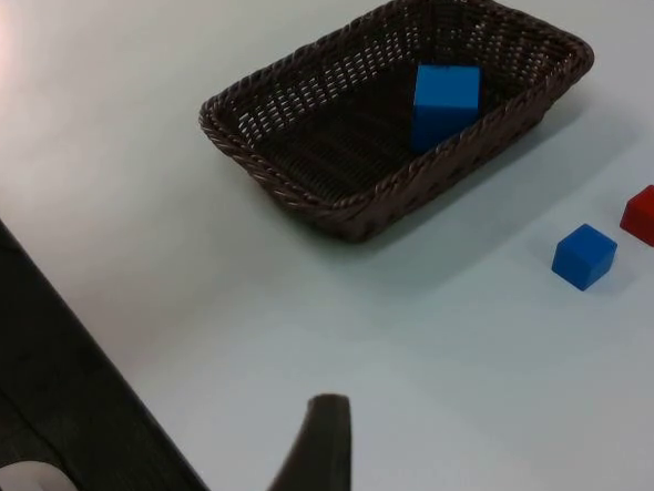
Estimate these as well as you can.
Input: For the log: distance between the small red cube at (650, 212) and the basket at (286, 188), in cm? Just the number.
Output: 26.1
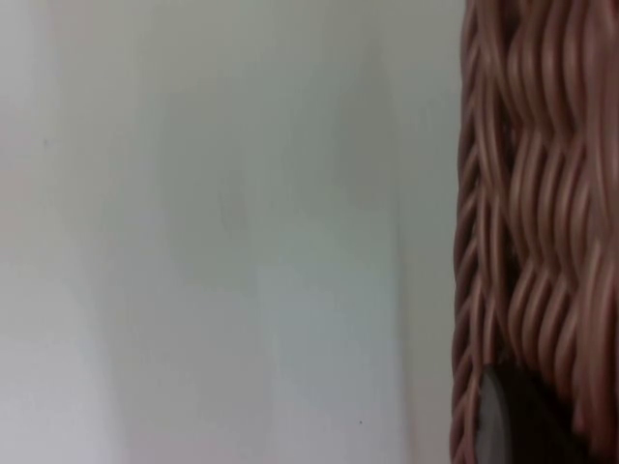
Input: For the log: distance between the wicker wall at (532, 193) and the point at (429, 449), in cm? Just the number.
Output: 15.5
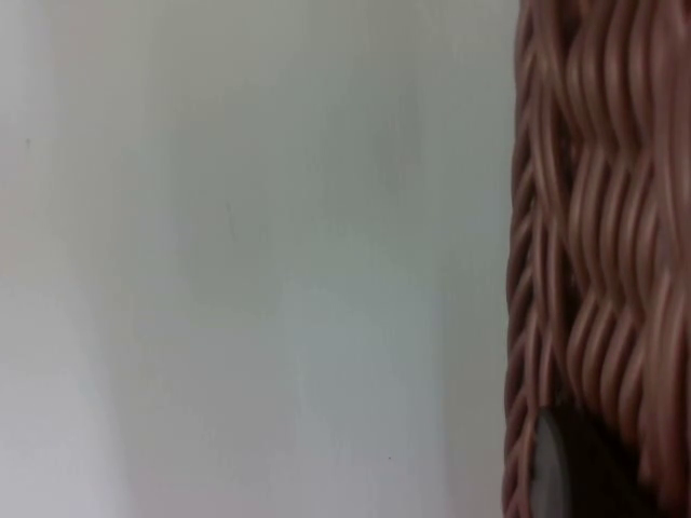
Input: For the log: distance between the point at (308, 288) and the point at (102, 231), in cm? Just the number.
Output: 6.2
